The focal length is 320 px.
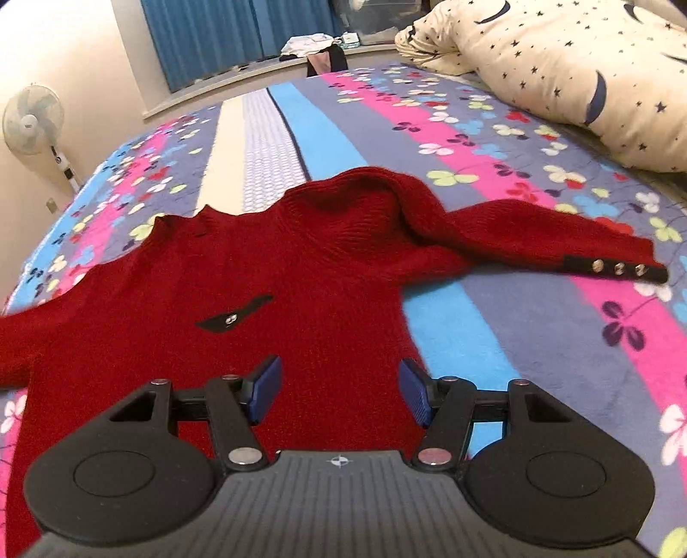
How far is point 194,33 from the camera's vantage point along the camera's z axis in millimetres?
1584

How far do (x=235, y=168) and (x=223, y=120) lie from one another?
479 millimetres

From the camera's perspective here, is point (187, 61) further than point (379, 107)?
Yes

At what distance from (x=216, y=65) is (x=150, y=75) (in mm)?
523

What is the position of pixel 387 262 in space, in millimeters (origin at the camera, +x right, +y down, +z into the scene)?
(44, -23, 300)

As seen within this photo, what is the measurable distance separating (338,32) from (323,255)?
7.542ft

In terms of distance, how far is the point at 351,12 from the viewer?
143.9 centimetres

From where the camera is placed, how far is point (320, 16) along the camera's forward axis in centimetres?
169.2

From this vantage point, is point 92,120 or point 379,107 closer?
point 379,107

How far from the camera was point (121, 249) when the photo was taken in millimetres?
455

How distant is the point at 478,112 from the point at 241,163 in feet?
1.846

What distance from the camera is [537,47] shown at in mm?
471

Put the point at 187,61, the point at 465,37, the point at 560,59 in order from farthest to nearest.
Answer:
the point at 187,61 > the point at 465,37 > the point at 560,59

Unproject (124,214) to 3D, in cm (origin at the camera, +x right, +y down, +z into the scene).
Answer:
(-45.6, -15.4, 55.5)

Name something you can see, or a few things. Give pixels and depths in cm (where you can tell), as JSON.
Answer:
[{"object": "small dark red knit sweater", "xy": [275, 274]}, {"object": "floral bedspread", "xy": [536, 326], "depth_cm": 24.6}, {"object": "star-patterned duvet", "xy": [579, 72]}]

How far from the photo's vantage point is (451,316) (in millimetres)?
269

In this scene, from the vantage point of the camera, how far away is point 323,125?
0.674 m

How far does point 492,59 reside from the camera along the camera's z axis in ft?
2.026
